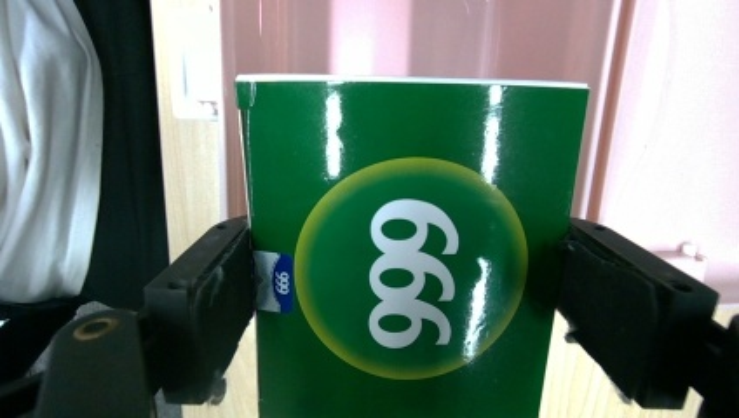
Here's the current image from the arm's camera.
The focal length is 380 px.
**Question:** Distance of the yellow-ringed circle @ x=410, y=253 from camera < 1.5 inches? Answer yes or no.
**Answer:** no

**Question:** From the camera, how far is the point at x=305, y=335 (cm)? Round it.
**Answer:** 9 centimetres

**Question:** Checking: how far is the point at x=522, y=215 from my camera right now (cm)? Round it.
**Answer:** 8 centimetres

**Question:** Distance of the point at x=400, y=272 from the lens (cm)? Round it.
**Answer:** 8 centimetres

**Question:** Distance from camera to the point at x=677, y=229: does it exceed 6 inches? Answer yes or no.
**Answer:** yes

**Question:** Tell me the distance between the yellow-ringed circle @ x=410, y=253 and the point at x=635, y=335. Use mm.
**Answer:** 43 millimetres

